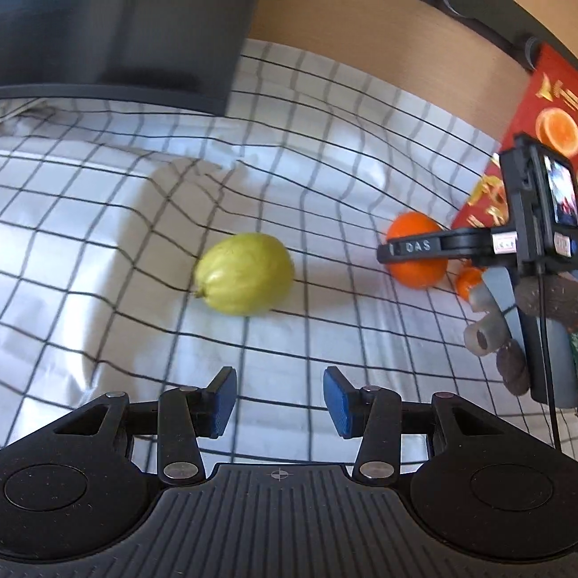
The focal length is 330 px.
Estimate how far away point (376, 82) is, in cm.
37.4
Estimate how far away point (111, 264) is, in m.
0.210
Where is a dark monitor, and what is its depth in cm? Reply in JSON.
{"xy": [100, 45], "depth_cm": 23.0}
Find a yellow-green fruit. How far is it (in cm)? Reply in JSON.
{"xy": [244, 274], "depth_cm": 21.2}
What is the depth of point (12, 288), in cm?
18.9
